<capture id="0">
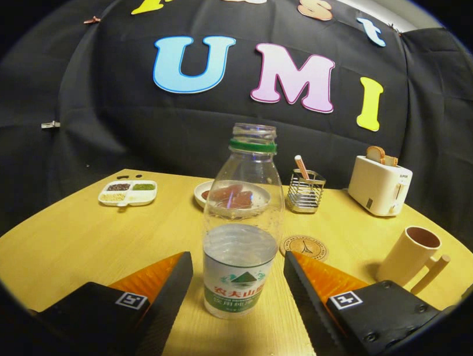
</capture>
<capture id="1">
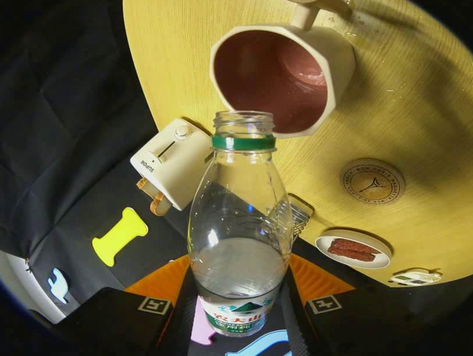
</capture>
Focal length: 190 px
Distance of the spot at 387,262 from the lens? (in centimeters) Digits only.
31
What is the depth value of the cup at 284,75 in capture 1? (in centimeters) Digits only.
16
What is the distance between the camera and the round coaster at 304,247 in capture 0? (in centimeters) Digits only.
31
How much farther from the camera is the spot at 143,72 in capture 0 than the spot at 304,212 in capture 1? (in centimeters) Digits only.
19
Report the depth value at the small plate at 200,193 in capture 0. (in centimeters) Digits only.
51
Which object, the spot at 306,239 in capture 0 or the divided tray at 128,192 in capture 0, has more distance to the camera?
divided tray at 128,192 in capture 0
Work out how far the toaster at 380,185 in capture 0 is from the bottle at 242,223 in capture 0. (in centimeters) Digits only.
50
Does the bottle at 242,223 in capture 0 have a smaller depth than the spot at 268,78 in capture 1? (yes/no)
yes
